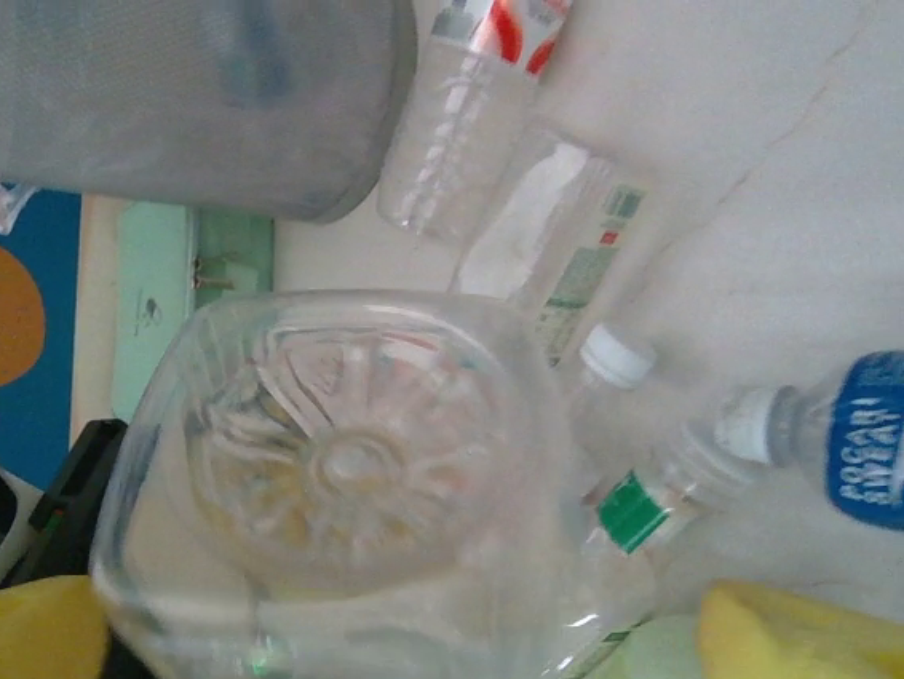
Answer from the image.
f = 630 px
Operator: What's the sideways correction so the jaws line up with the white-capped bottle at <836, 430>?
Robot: Right: 14.6 centimetres
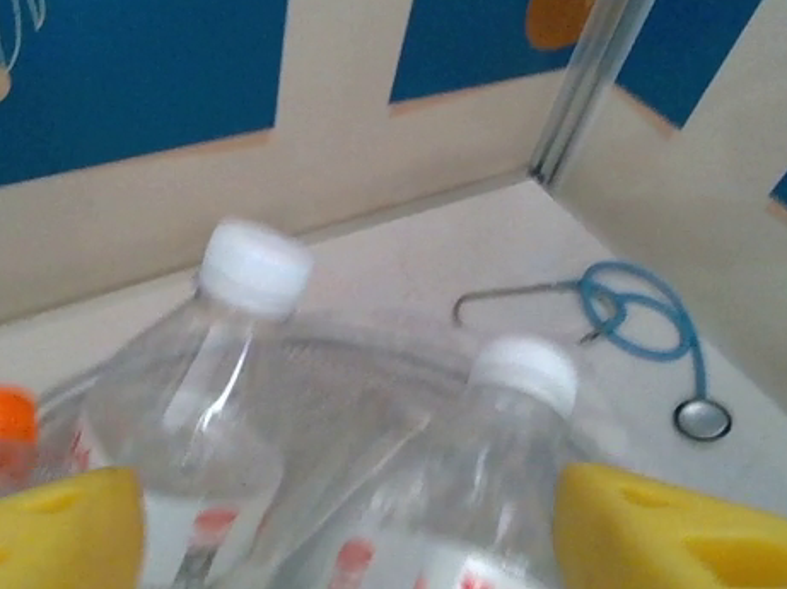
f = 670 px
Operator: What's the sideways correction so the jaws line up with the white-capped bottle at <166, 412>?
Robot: Left: 5.3 centimetres
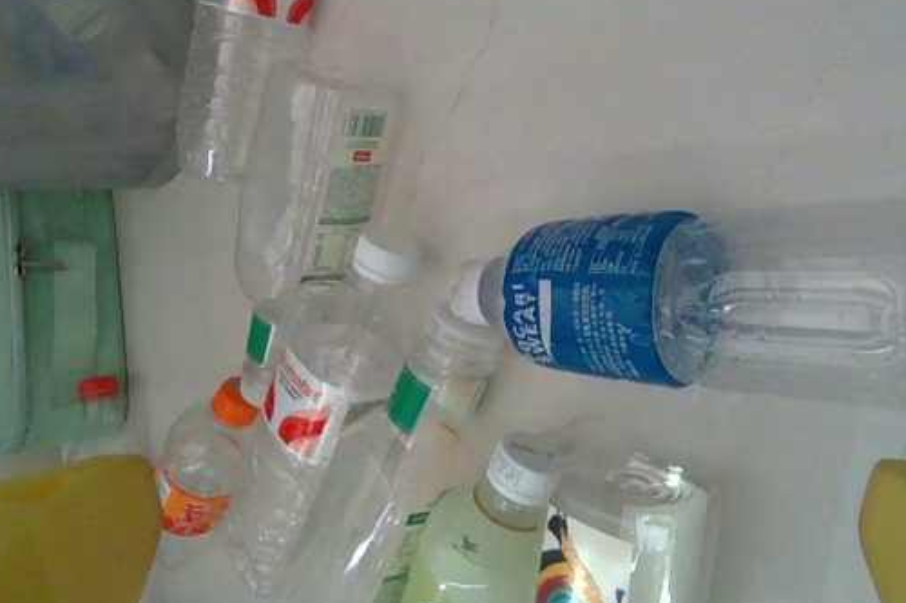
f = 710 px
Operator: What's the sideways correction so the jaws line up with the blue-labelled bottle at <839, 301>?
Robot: Right: 12.2 centimetres
